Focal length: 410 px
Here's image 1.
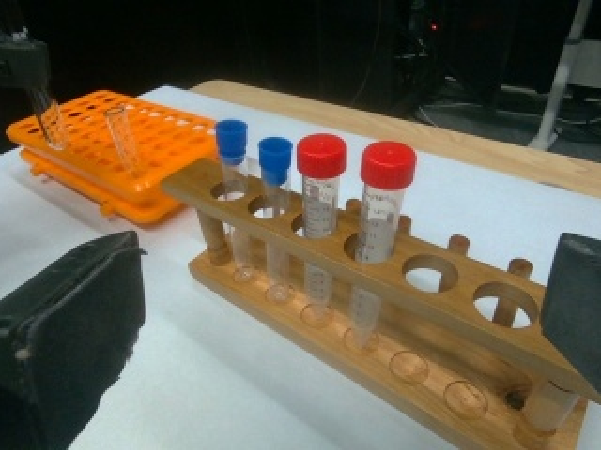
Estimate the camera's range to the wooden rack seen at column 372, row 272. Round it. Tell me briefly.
Roughly 7 inches.

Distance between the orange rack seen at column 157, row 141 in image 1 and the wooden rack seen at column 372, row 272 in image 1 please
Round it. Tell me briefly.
Roughly 11 inches in a straight line.

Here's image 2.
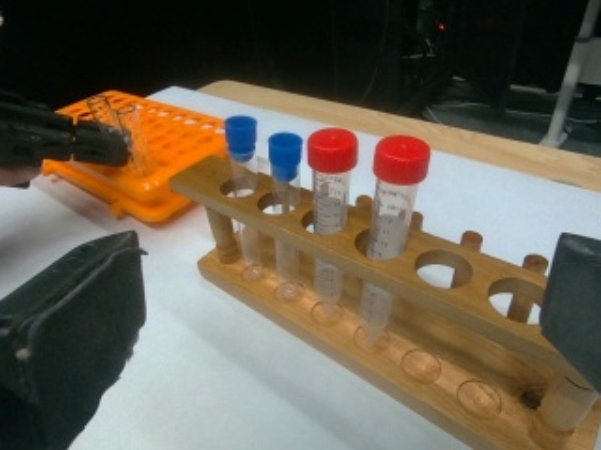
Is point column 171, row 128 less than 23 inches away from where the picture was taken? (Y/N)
Y

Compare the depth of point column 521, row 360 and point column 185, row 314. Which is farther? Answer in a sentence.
That would be point column 185, row 314.

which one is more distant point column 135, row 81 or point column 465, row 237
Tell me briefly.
Point column 135, row 81, I'd say.

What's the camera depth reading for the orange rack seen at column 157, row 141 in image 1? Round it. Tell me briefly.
Close to 15 inches.

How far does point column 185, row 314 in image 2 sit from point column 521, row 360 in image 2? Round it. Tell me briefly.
About 8 inches.

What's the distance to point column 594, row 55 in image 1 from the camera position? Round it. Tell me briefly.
Roughly 53 inches.

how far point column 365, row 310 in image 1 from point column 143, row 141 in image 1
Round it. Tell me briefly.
Around 11 inches.

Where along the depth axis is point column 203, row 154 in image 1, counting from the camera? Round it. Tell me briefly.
14 inches or so.

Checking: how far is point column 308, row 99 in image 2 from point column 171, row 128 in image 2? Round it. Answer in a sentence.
It's about 10 inches.

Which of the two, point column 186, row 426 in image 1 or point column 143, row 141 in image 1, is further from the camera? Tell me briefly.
Probably point column 143, row 141 in image 1.

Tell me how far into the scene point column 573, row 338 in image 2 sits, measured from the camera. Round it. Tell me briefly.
3 inches.

